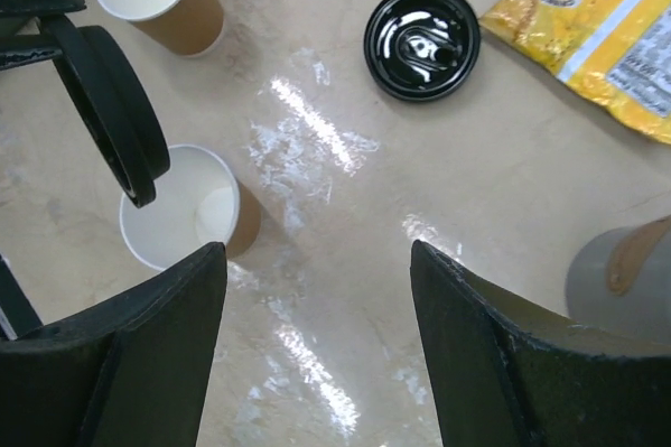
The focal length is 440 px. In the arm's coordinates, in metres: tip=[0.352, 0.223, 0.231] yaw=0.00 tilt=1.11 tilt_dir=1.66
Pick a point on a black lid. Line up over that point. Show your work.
Black lid: pixel (422, 37)
Spot straight below the gripper: (368, 279)
Gap right in the picture ≈ 0.051 m
Gap up in the picture ≈ 0.188 m
Picture right, in the arm's axes = (cos(yaw), sin(yaw)) = (cos(0.00), sin(0.00)) = (1.000, 0.000)
Picture up, in the arm's axes = (-sin(yaw), cos(yaw)) = (0.000, 1.000)
Move = gap right * picture right + gap up * picture up = 0.051 * (1.000, 0.000) + 0.188 * (0.000, 1.000) = (0.051, 0.188) m
Target = tip + move = (0.352, 0.223) + (0.051, 0.188) = (0.403, 0.411) m
Distance to move = sqrt(0.051^2 + 0.188^2) = 0.195 m
Already lined up (within 0.02 m)? 0.195 >= 0.02, so no
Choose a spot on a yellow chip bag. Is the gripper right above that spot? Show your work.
Yellow chip bag: pixel (589, 12)
Spot straight below the gripper: (368, 279)
Gap right in the picture ≈ 0.176 m
Gap up in the picture ≈ 0.196 m
Picture right, in the arm's axes = (cos(yaw), sin(yaw)) = (cos(0.00), sin(0.00)) = (1.000, 0.000)
Picture up, in the arm's axes = (-sin(yaw), cos(yaw)) = (0.000, 1.000)
Move = gap right * picture right + gap up * picture up = 0.176 * (1.000, 0.000) + 0.196 * (0.000, 1.000) = (0.176, 0.196) m
Target = tip + move = (0.352, 0.223) + (0.176, 0.196) = (0.528, 0.419) m
Distance to move = sqrt(0.176^2 + 0.196^2) = 0.263 m
Lined up (within 0.02 m)? 0.263 >= 0.02, so no
